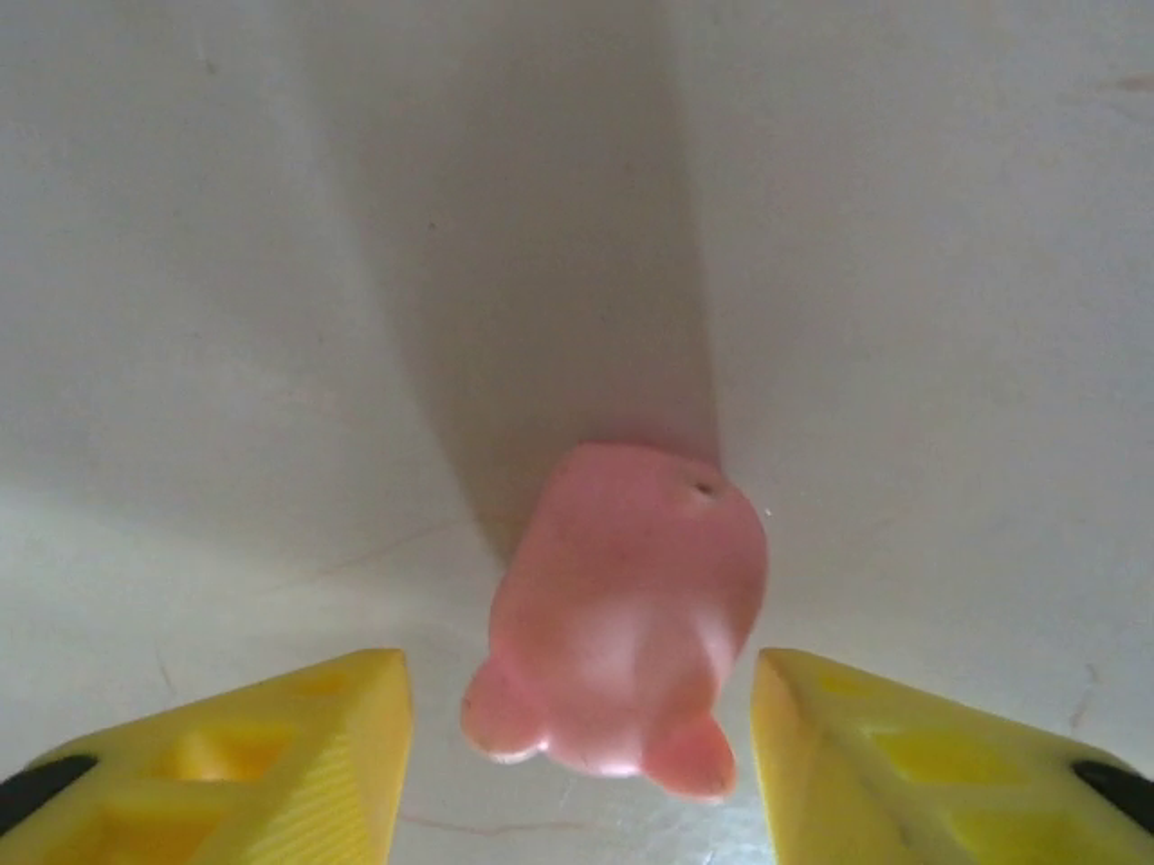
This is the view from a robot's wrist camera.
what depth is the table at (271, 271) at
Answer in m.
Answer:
About 0.087 m from the camera.
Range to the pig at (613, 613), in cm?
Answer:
About 8.0 cm.
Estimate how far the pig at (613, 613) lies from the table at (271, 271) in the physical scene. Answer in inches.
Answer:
Roughly 2.3 in.
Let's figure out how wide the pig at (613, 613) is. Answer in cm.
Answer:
Around 3.3 cm across.
